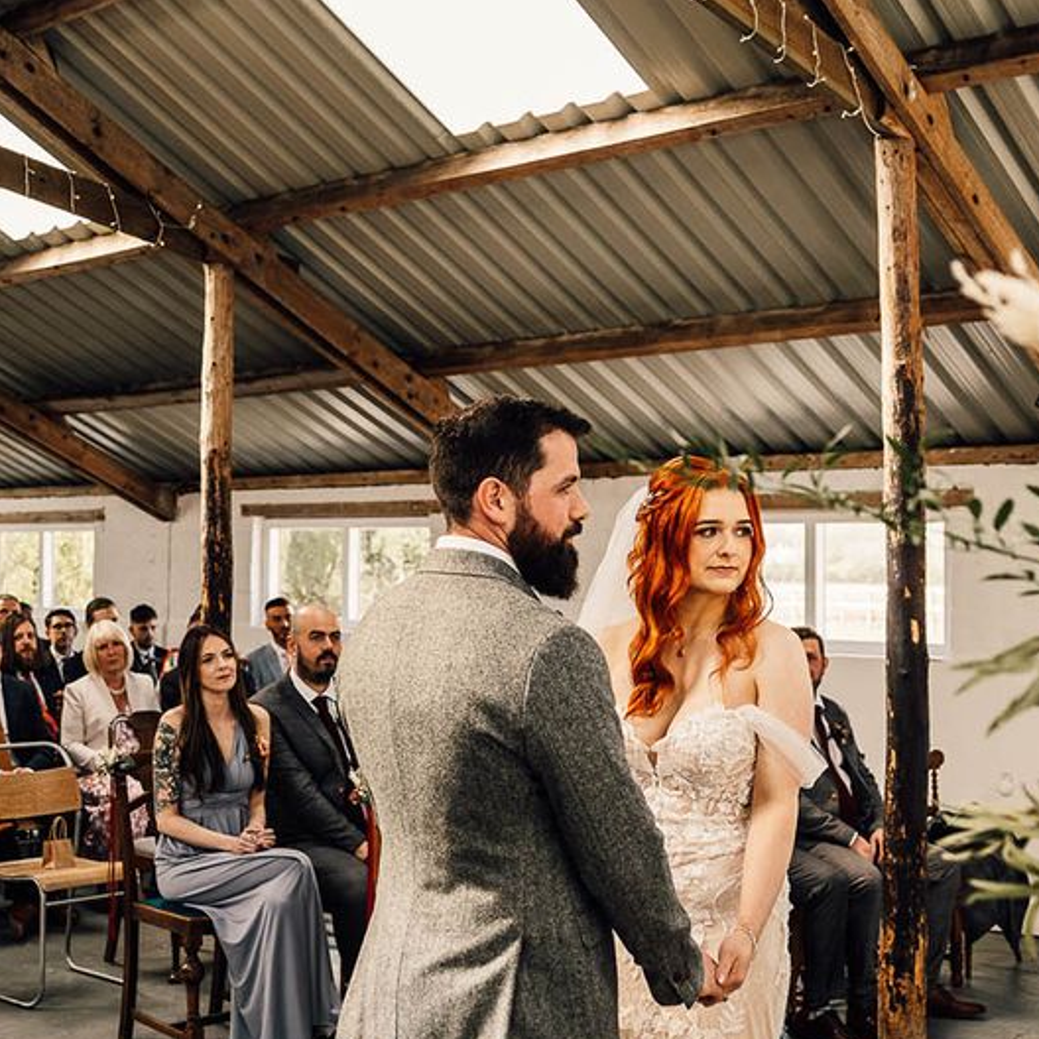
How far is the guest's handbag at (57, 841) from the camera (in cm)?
623.8
